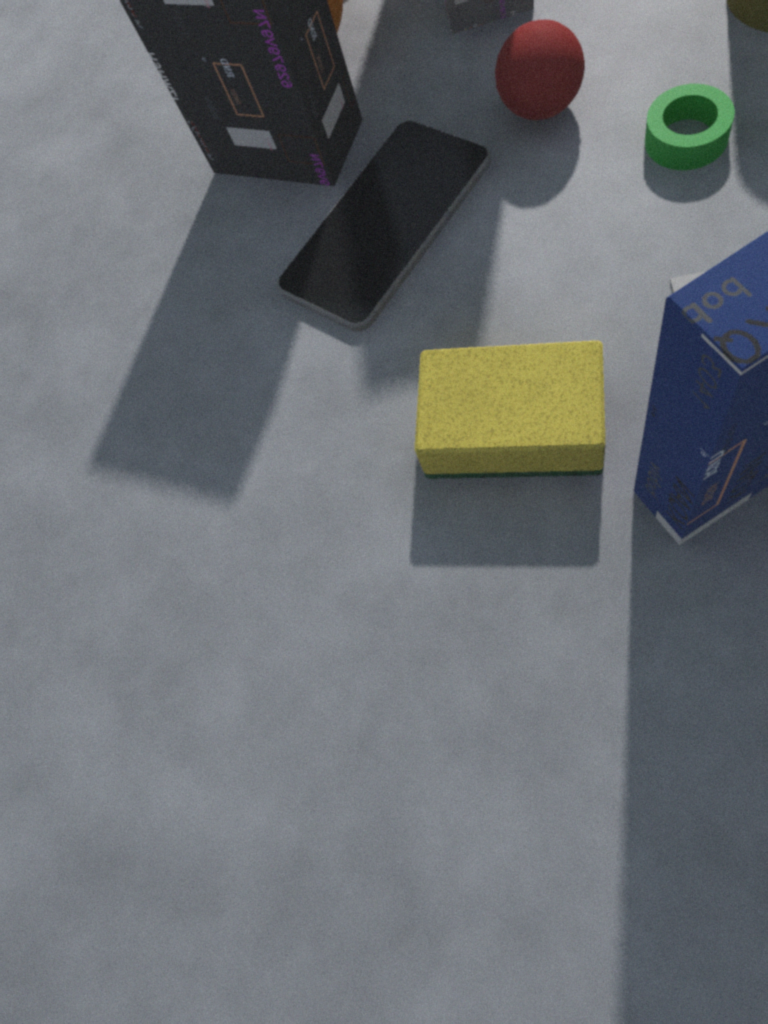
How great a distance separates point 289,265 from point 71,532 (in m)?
0.221

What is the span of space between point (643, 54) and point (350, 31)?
0.719ft

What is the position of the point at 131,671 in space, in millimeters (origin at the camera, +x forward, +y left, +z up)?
(458, 143, -91)

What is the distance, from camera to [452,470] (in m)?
0.447

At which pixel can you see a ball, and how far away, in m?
(539, 69), 0.493 m

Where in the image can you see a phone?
(383, 224)

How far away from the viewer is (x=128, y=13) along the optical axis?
47.2 cm

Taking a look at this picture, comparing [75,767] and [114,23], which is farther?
[114,23]

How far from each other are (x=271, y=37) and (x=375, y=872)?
1.478ft

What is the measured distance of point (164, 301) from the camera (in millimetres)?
554

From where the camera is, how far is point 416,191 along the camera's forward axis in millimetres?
530

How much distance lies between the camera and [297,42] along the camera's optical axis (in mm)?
472

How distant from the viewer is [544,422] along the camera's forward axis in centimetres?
41.9

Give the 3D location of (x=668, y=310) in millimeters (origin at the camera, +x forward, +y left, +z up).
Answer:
(280, -99, 70)

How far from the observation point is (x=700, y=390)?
0.963ft

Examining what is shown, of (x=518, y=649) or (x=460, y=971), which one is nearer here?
(x=460, y=971)

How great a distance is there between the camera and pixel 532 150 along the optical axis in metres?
0.532

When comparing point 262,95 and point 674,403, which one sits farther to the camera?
point 262,95

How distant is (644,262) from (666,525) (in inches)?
6.69
